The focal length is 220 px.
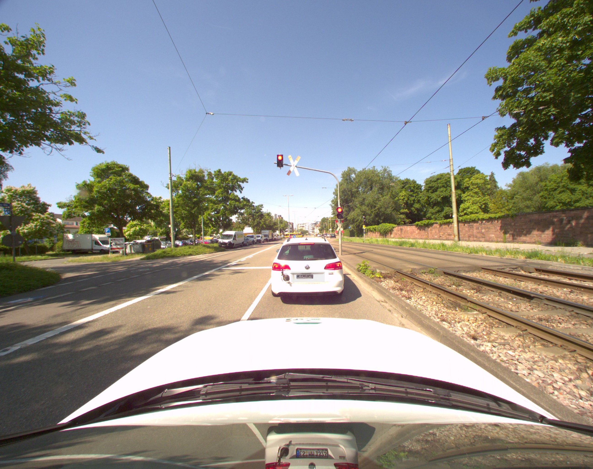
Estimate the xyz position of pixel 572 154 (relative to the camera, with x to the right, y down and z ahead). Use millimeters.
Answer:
(13161, -3732, 10728)

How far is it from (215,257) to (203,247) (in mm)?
9521

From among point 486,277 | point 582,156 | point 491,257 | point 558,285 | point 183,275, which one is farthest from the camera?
point 582,156

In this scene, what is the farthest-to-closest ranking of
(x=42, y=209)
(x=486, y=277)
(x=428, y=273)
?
(x=42, y=209)
(x=428, y=273)
(x=486, y=277)

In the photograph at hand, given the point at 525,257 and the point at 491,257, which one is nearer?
the point at 525,257

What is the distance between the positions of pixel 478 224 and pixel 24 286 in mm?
26990

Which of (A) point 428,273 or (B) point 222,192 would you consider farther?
(B) point 222,192

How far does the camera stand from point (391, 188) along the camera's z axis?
52.4 metres

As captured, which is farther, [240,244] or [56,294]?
[240,244]

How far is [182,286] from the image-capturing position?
6.76 meters

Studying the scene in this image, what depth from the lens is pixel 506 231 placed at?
1596 centimetres

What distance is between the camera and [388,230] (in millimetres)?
37921

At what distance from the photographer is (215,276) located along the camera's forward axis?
8.45m

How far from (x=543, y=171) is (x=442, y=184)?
75.4 feet

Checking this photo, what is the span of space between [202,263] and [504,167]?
19586 millimetres

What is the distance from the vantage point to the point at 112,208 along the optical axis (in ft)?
76.1

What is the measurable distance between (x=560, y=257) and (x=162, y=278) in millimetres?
14594

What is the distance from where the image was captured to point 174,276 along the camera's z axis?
29.1 feet

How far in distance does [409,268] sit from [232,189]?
32.7 metres

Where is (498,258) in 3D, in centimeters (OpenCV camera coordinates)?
(841, 108, 943)

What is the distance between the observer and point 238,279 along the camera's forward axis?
25.1 feet

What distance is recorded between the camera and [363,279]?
274 inches

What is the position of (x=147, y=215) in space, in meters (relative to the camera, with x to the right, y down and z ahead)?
(-18.82, -2.10, 27.32)
